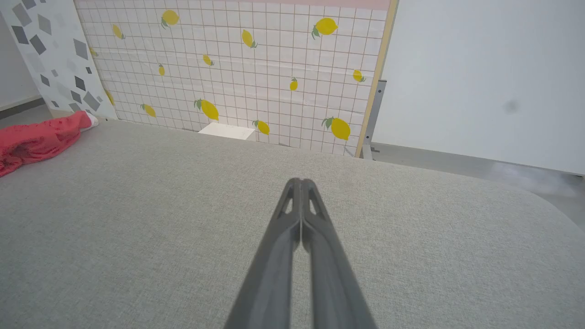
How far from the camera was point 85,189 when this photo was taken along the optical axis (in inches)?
12.44

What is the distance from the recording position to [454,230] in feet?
0.958

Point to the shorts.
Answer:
[37,140]

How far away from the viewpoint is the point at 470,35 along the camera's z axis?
81.3 centimetres

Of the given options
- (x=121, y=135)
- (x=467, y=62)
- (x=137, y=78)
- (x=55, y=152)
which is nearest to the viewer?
(x=55, y=152)

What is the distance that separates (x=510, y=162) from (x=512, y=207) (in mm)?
950

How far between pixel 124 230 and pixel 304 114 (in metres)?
0.768

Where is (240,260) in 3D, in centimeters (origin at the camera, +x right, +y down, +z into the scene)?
(-5.7, 10.6, 24.2)

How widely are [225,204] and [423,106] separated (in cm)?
99.5

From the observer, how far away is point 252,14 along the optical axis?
78.0cm

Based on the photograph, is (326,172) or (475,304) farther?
(326,172)

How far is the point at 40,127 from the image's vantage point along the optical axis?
377 mm

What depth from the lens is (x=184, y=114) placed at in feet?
3.519

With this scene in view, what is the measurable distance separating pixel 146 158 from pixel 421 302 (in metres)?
0.443

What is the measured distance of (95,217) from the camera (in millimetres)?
277

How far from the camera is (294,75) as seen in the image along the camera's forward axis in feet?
2.813

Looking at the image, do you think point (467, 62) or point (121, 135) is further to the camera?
point (467, 62)

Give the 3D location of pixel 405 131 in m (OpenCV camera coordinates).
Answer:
(0.527, -0.149, 1.063)
